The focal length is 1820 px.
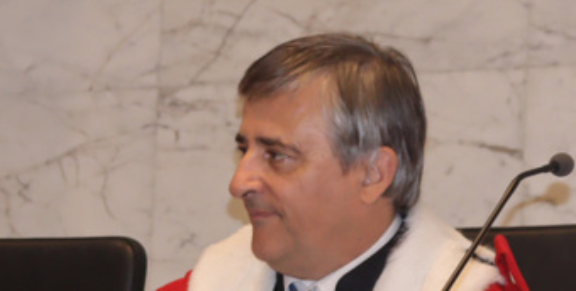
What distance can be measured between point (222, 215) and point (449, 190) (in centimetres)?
70

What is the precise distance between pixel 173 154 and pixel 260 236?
177 centimetres

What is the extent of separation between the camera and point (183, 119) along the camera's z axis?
509 centimetres

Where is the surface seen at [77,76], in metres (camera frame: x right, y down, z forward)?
(-0.61, -0.20, 5.29)

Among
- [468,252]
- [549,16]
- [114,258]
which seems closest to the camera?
[468,252]

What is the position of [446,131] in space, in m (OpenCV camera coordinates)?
(0.41, -0.04, 4.65)

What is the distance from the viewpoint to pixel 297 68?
3.38m

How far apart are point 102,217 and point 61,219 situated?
14 centimetres

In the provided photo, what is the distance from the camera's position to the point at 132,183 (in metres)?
5.15

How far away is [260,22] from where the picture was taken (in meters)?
4.95

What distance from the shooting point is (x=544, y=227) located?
340cm

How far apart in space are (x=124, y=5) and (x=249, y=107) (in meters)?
1.89

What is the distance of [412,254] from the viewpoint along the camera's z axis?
11.0 ft

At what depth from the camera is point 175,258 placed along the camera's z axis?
506 centimetres

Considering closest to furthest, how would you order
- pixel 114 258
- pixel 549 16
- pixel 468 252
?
1. pixel 468 252
2. pixel 114 258
3. pixel 549 16

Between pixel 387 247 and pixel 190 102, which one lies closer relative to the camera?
pixel 387 247

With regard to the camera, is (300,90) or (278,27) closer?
(300,90)

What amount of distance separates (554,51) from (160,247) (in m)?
1.29

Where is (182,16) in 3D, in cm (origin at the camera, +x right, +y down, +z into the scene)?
(-30, -36, 511)

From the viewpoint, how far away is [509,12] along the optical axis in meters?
4.57

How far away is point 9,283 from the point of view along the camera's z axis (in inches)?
144

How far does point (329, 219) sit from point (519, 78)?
1336 mm

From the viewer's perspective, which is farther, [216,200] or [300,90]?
[216,200]
